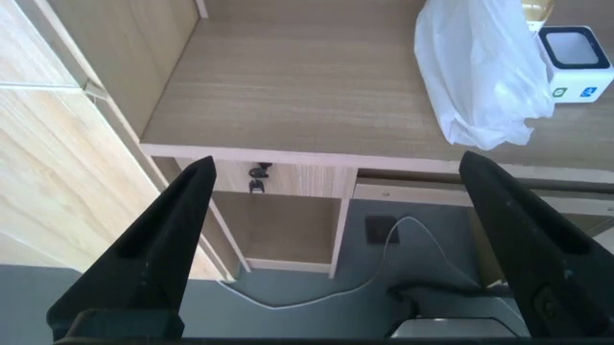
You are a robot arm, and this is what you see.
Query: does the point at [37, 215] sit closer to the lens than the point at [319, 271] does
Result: Yep
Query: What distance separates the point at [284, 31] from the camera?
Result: 58.8 cm
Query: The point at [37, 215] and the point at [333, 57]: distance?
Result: 66.2 cm
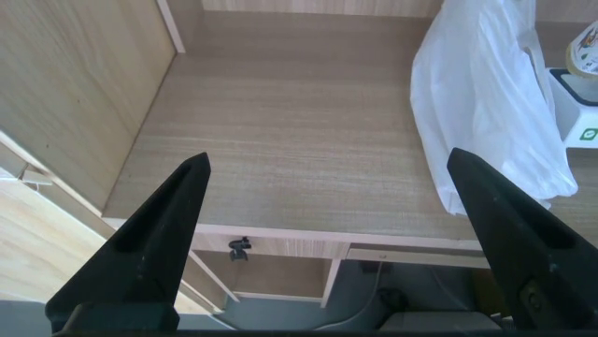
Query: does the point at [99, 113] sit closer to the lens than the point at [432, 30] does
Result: Yep
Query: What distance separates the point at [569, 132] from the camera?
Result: 38.6 cm
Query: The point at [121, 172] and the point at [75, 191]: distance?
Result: 7.6 cm
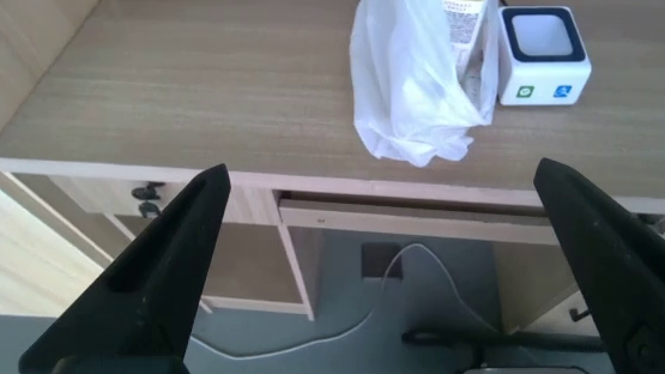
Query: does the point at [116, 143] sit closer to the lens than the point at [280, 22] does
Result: Yep
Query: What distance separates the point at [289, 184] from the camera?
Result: 42.8 cm
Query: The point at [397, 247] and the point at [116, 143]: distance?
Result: 81.9 cm
